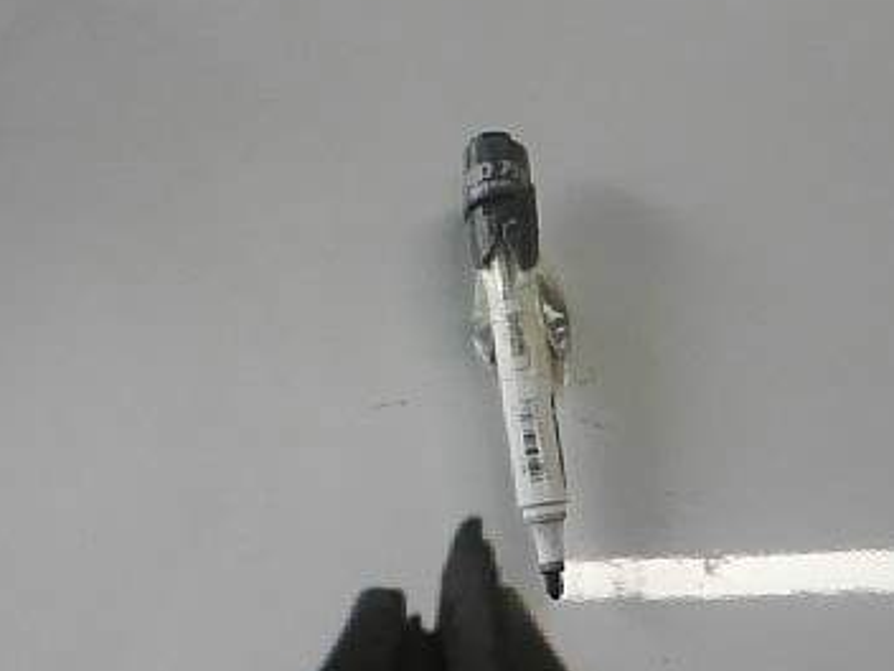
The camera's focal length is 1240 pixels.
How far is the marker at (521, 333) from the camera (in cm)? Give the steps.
Actual size ≈ 13.2 cm
Endpoints: (502, 134), (547, 591)
Apparent size = √((547 - 502)² + (591 - 134)²) = 459 px
Distance from the camera = focal length · actual size / apparent size = 1240 · 13.2 / 459 = 35.7 cm
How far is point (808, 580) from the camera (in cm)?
35.8
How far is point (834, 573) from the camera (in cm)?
35.8
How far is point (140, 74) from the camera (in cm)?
40.4
